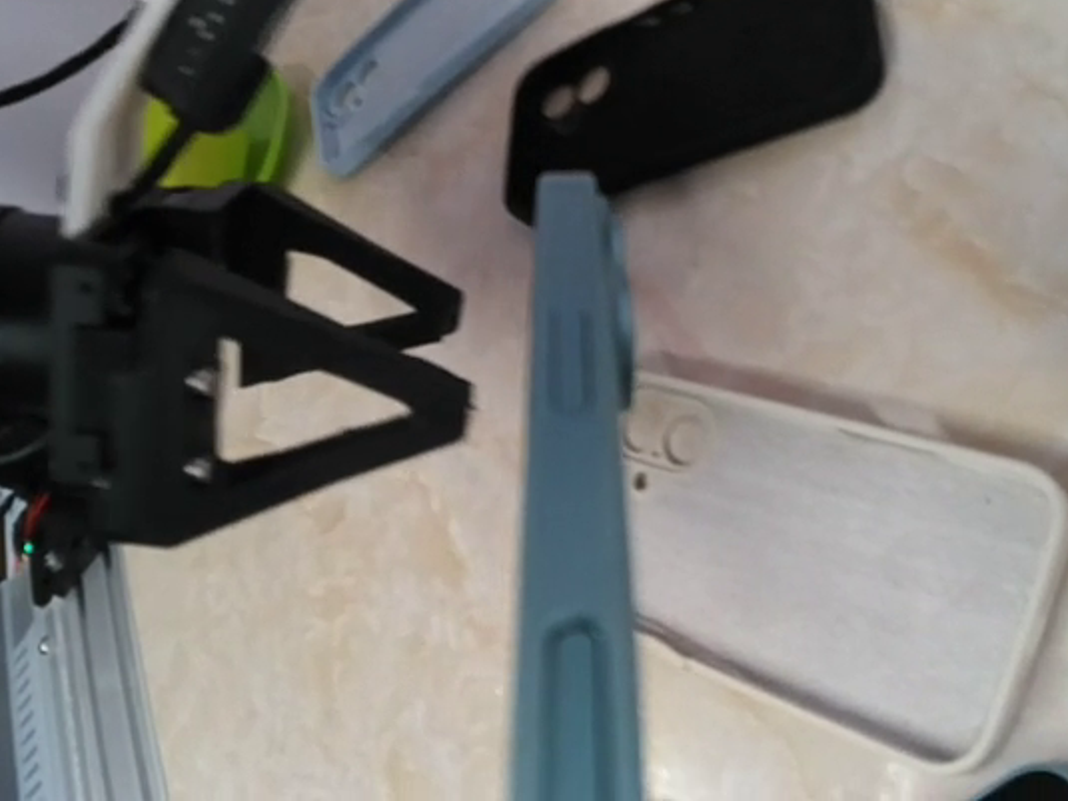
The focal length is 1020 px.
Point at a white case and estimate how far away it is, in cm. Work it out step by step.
Location: (861, 572)
Endpoints: (792, 704), (863, 423)
Apparent size = √((863 - 792)² + (704 - 423)²) = 290 px
Real size ≈ 7.6 cm
Distance from the camera = focal length × real size / apparent size = 1020 × 7.6 / 290 = 26.7 cm
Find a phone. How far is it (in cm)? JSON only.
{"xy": [759, 52], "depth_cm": 34.4}
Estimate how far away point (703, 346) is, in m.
0.316
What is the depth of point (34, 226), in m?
0.258
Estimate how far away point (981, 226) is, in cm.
27.0
